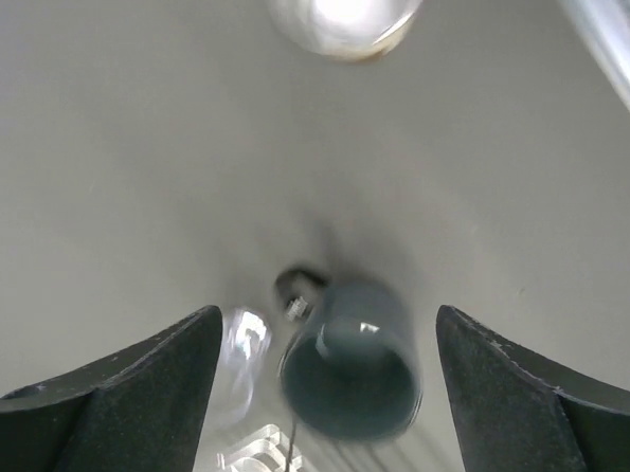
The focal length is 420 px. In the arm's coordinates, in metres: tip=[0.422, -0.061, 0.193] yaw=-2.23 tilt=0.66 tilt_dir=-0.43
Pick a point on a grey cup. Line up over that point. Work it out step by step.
Grey cup: at (356, 359)
Going straight down, the gripper lands at: (369, 232)
Error right in the image ≈ -0.008 m
Error up in the image ≈ -0.105 m
Image right, in the arm's axes = (cos(yaw), sin(yaw)) = (cos(-2.23), sin(-2.23)) = (-0.612, -0.790)
Image up, in the arm's axes = (-sin(yaw), cos(yaw)) = (0.790, -0.612)
Move = error right × image right + error up × image up = -0.008 × (-0.612, -0.790) + (-0.105) × (0.790, -0.612) = (-0.078, 0.071) m
New position = tip + move = (0.422, -0.061) + (-0.078, 0.071) = (0.344, 0.010) m
Distance to move = √((-0.078)² + 0.071²) = 0.105 m
Lined up to begin with (within 0.02 m)? 0.105 ≥ 0.02, so no
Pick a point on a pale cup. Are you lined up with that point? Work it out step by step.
Pale cup: at (344, 21)
Going straight down, the gripper lands at: (369, 232)
Error right in the image ≈ -0.019 m
Error up in the image ≈ 0.141 m
Image right, in the arm's axes = (cos(yaw), sin(yaw)) = (cos(-2.23), sin(-2.23)) = (-0.612, -0.790)
Image up, in the arm's axes = (-sin(yaw), cos(yaw)) = (0.790, -0.612)
Move = error right × image right + error up × image up = -0.019 × (-0.612, -0.790) + 0.141 × (0.790, -0.612) = (0.123, -0.071) m
New position = tip + move = (0.422, -0.061) + (0.123, -0.071) = (0.545, -0.132) m
Distance to move = √(0.123² + (-0.071)²) = 0.142 m
Lined up (within 0.02 m)? 0.142 ≥ 0.02, so no
